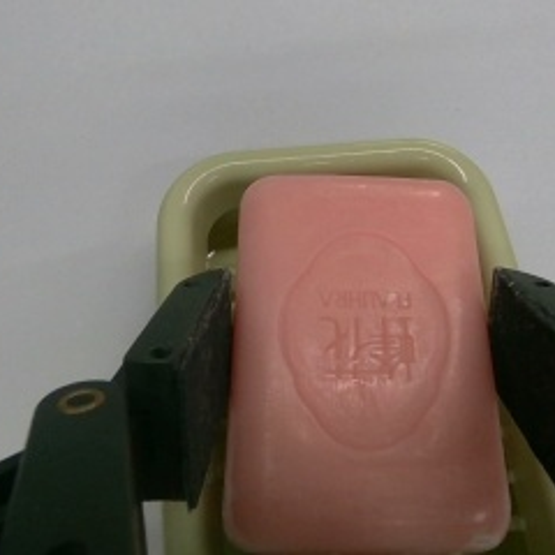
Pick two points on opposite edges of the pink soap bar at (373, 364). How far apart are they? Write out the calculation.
Real size ≈ 4.3 cm
Opposite edges: (234, 364), (489, 364)
Size in the image = 489 - 234 = 255 px
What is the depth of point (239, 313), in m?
0.086
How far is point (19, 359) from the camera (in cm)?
13.7
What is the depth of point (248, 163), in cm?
12.6
